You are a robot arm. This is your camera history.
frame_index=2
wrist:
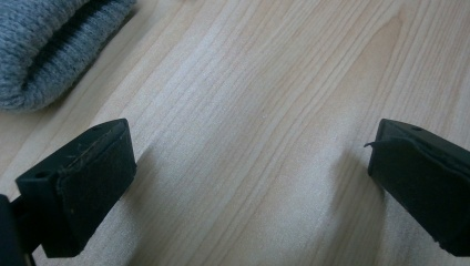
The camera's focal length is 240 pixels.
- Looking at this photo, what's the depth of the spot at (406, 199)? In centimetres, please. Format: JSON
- {"estimate_cm": 7.1}
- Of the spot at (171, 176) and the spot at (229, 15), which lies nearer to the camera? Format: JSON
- {"estimate": "spot at (171, 176)"}
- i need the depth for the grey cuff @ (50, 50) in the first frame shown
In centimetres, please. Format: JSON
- {"estimate_cm": 9.7}
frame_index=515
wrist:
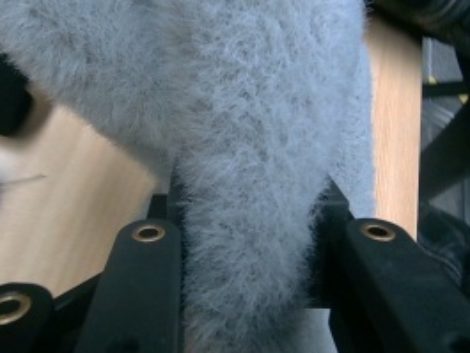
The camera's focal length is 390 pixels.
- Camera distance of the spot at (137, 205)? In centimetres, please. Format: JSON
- {"estimate_cm": 19.2}
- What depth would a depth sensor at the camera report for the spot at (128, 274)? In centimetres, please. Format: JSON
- {"estimate_cm": 6.4}
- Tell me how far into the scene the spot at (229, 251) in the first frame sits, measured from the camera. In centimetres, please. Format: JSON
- {"estimate_cm": 8.4}
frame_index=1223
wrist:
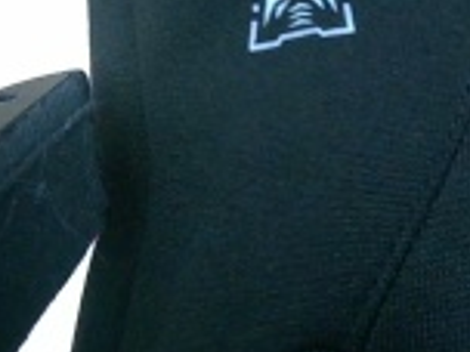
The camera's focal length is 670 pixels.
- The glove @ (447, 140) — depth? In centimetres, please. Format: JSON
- {"estimate_cm": 8.1}
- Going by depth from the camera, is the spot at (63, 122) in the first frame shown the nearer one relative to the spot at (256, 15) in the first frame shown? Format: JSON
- {"estimate": true}
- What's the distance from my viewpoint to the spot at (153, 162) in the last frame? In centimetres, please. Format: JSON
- {"estimate_cm": 9.8}
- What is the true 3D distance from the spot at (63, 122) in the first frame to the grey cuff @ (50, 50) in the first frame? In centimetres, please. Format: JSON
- {"estimate_cm": 3.0}
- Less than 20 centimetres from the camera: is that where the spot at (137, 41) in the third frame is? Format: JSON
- {"estimate": true}
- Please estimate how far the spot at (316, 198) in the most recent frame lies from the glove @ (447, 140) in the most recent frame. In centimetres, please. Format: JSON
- {"estimate_cm": 1.8}
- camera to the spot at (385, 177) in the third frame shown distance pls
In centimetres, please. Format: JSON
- {"estimate_cm": 8.3}
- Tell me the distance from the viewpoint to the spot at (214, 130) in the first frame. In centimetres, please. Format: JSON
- {"estimate_cm": 10.1}
